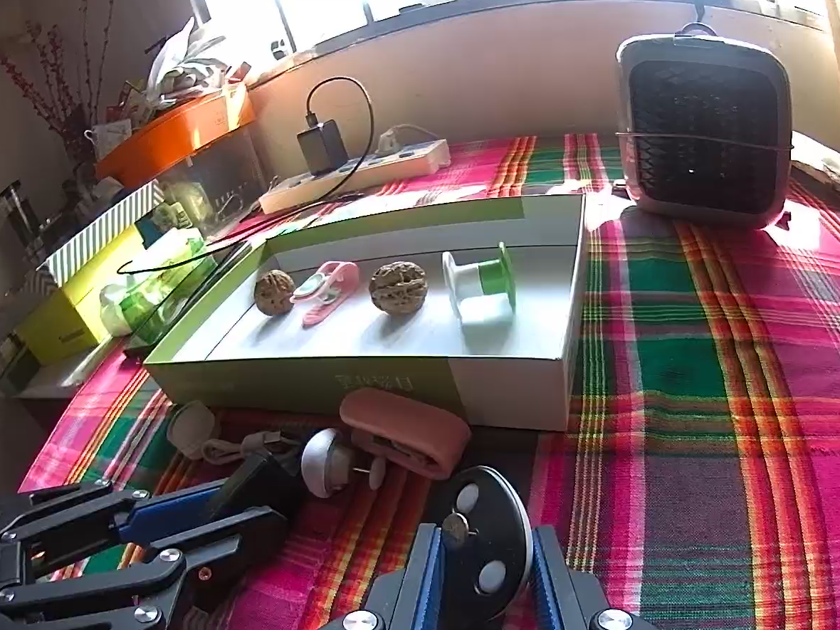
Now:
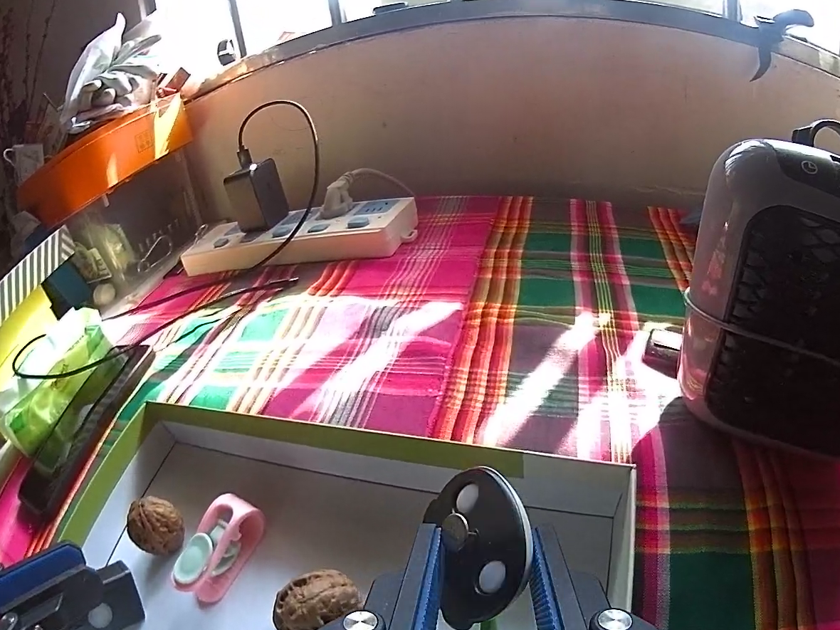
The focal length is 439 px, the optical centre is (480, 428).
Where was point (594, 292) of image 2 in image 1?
[579, 173]
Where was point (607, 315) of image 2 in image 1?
[587, 181]
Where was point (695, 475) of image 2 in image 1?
[644, 232]
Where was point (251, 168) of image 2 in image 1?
[319, 125]
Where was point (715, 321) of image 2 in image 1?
[629, 134]
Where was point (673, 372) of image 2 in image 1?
[628, 196]
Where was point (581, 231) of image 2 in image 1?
[572, 148]
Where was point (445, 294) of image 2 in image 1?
[474, 183]
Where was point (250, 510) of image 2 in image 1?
[349, 264]
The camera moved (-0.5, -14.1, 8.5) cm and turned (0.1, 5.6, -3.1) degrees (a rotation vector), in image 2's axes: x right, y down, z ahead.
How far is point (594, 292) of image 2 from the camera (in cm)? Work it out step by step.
Match in image 1: (579, 173)
Lens distortion: too large to triangulate
Estimated depth ≈ 27.2 cm
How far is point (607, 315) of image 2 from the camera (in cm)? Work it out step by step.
Match in image 1: (587, 181)
Lens distortion: too large to triangulate
Estimated depth ≈ 25.3 cm
